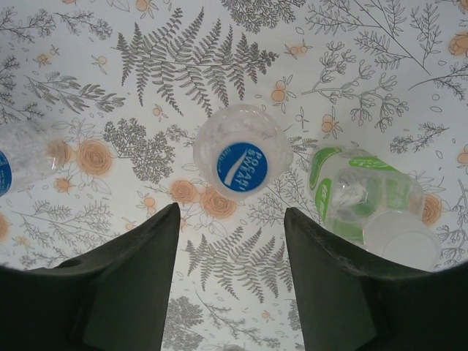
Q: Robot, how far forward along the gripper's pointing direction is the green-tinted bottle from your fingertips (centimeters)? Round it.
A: 3
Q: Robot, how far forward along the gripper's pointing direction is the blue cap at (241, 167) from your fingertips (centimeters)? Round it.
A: 2
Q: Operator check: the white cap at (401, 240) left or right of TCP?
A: right
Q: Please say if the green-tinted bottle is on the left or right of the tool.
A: right
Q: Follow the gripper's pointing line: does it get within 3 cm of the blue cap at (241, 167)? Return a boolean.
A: true
